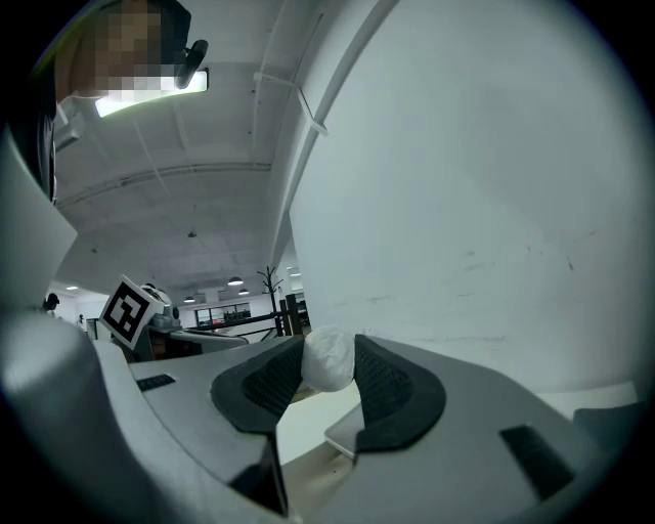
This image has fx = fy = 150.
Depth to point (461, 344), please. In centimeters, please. It's roughly 29.6 cm from the lens.
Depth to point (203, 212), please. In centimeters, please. It's roughly 300.1 cm from the lens.
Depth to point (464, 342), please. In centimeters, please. It's roughly 28.9 cm from the lens.
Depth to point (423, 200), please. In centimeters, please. It's roughly 37.3 cm from the lens.
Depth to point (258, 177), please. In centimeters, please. It's roughly 266.8 cm from the lens.
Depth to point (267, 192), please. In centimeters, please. It's roughly 298.5 cm from the lens.
